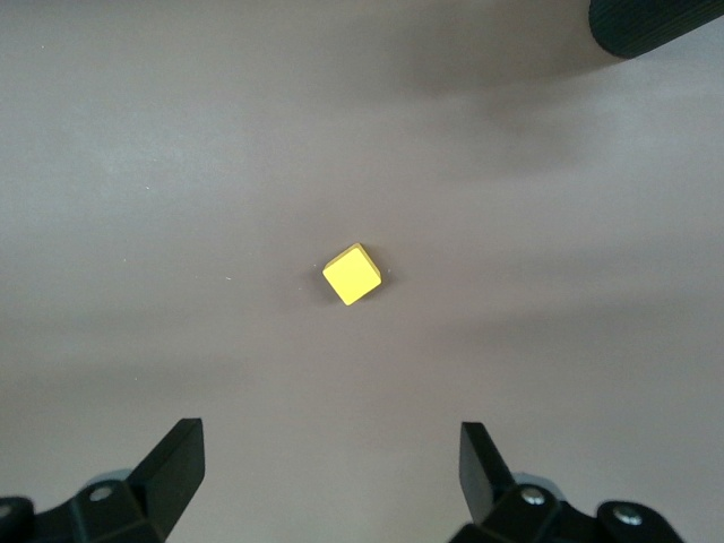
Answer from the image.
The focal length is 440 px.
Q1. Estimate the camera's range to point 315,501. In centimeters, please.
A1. 60.3 centimeters

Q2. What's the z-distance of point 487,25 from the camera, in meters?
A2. 0.490 meters

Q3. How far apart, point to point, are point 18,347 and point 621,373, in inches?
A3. 31.0 inches

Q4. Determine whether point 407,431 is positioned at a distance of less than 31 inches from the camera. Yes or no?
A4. yes

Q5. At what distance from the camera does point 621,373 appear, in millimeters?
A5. 562 millimeters

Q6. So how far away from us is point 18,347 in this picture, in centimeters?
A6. 56.8 centimeters

